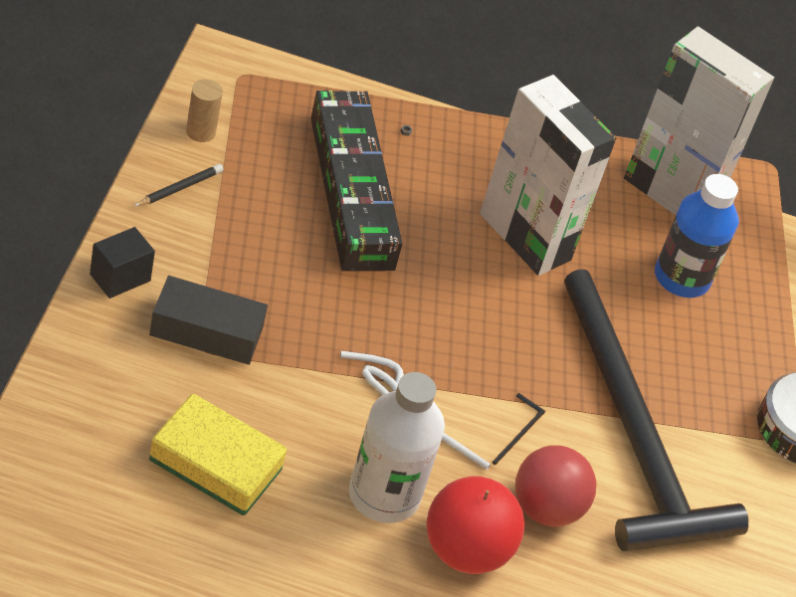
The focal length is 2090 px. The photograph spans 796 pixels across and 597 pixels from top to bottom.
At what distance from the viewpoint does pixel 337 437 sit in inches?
68.74

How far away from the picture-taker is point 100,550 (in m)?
1.63

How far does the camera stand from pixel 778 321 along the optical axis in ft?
6.32

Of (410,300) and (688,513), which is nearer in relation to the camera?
(688,513)

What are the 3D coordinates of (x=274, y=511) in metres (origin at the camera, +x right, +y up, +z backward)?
(-0.100, -0.172, -1.685)

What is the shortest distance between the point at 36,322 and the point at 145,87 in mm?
467

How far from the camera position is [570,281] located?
6.181ft

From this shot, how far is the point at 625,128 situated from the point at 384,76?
1.198 ft

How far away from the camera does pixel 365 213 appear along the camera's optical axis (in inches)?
73.48

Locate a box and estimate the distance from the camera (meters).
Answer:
(696, 119), 1.911 meters

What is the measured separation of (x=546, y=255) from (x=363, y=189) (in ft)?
0.58

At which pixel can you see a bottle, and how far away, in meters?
(698, 238), 1.866 meters

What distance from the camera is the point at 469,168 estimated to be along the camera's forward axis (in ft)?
6.50

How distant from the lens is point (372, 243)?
1.84 m

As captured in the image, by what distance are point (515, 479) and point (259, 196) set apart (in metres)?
0.38

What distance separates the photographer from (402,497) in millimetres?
1672

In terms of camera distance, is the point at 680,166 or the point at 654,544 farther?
the point at 680,166

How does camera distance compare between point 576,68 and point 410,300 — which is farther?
point 576,68

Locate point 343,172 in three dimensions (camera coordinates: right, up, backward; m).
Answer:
(-0.049, 0.114, -1.895)
